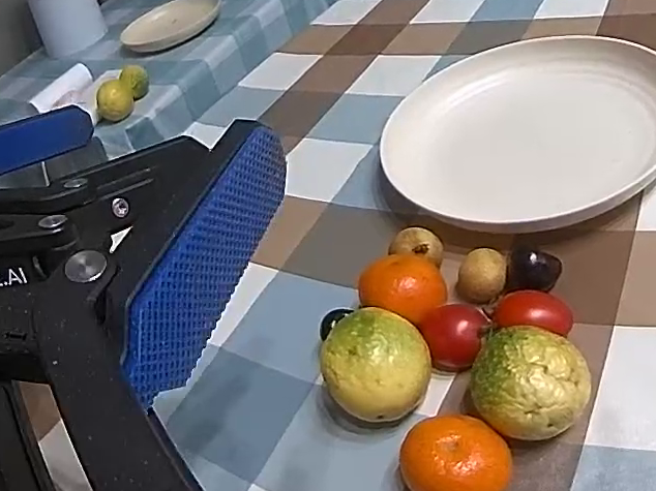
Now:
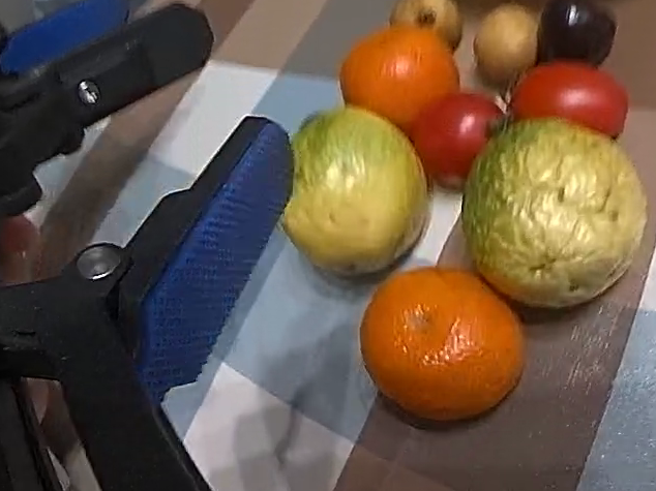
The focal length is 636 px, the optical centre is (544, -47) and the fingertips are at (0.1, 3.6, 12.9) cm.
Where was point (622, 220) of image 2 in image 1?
[580, 386]
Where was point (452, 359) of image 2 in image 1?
[474, 467]
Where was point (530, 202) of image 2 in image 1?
[526, 372]
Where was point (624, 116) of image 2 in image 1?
[570, 327]
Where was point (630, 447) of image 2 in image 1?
out of view
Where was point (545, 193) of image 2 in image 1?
[535, 368]
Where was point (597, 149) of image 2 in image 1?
[564, 344]
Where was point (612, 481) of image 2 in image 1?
out of view
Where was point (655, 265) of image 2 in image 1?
[593, 419]
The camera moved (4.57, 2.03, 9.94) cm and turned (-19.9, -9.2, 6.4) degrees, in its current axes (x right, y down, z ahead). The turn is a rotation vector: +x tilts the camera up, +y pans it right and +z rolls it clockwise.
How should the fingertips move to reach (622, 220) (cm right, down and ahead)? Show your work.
In image 1: (580, 386)
Lens distortion: too large to triangulate
Depth ≈ 14.4 cm
Right of the camera ≈ 1.9 cm
Down from the camera ≈ 6.5 cm
Offset = (right, down, depth) - fingertips = (1.9, 6.5, 14.4) - (0.1, 3.6, 12.9) = (1.8, 2.9, 1.5) cm
Between the fingers? no
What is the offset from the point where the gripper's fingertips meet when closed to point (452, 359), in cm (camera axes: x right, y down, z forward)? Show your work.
In image 1: (474, 467)
Lens distortion: too large to triangulate
Depth ≈ 12.9 cm
Right of the camera ≈ -2.2 cm
Down from the camera ≈ 9.8 cm
Offset = (right, down, depth) - fingertips = (-2.2, 9.8, 12.9) - (0.1, 3.6, 12.9) = (-2.3, 6.2, 0.0) cm
Between the fingers? no
